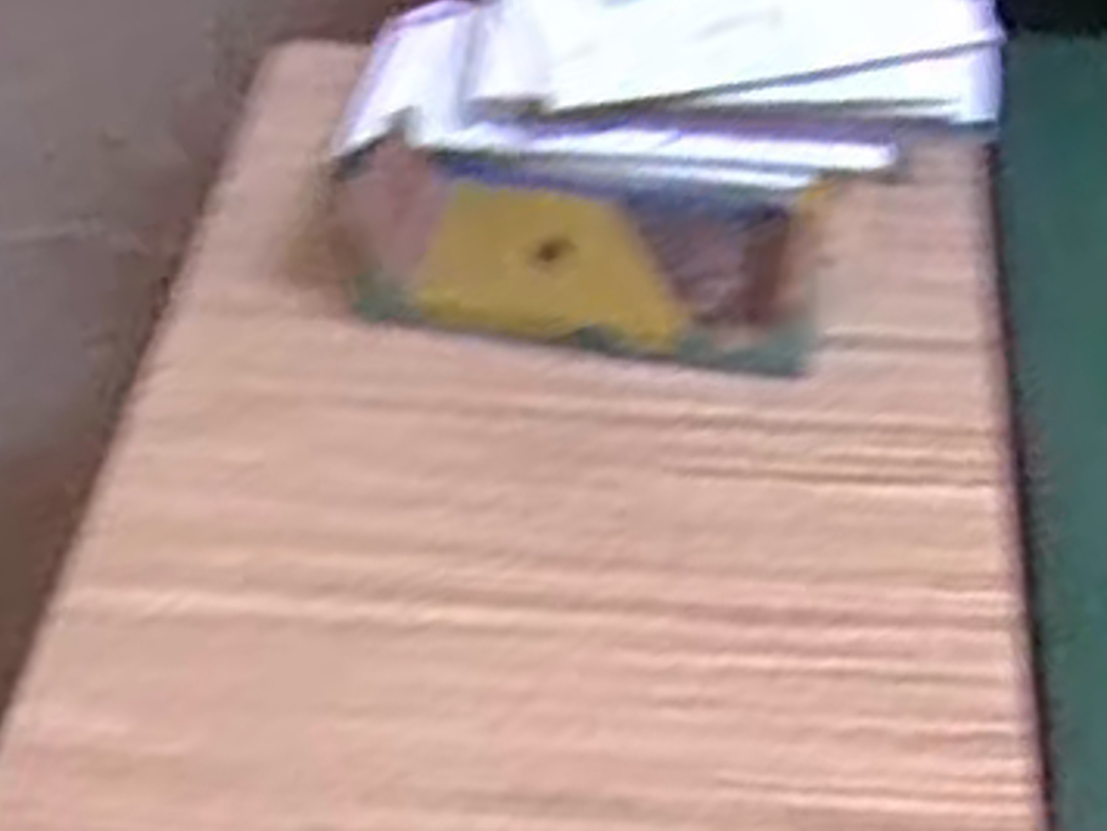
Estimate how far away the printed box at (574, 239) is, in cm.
95.0
